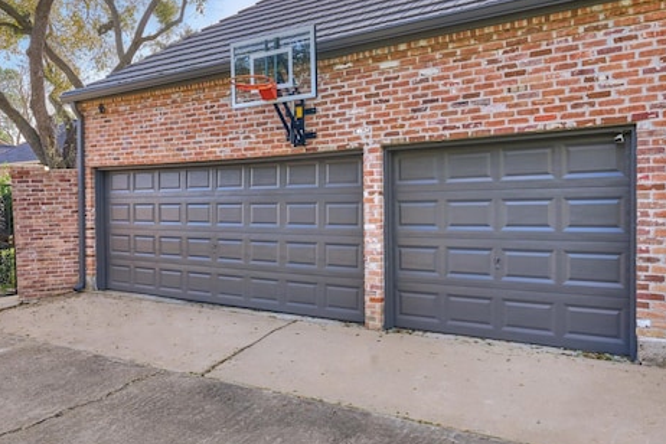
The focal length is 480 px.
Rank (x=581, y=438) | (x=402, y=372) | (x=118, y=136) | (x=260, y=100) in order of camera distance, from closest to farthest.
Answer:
(x=581, y=438) < (x=402, y=372) < (x=260, y=100) < (x=118, y=136)

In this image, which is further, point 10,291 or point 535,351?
point 10,291

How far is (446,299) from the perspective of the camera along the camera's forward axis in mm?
5260

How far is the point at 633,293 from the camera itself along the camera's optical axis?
4489 millimetres

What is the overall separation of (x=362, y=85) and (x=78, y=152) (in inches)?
192

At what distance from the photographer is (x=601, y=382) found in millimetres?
4040

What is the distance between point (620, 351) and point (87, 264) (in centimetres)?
699

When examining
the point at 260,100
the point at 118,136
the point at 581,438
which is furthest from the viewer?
the point at 118,136

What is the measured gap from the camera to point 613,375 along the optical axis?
4.17 metres

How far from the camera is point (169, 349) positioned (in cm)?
489

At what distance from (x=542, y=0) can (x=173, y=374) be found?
4.68m

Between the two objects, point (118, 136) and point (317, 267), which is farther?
point (118, 136)

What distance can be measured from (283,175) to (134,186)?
2689 millimetres

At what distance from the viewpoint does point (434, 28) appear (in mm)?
4845

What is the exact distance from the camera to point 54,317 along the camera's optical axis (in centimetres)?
599

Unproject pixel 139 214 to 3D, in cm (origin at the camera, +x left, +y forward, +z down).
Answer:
(299, 718, -13)

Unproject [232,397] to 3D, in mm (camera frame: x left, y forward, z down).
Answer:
(797, 3812, 1369)

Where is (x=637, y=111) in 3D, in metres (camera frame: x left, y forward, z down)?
(-2.58, 4.29, -0.95)

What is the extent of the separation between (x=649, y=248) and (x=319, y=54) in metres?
3.72

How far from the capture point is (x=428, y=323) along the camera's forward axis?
5352 mm

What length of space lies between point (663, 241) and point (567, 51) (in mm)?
1839

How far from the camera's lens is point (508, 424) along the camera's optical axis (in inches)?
134
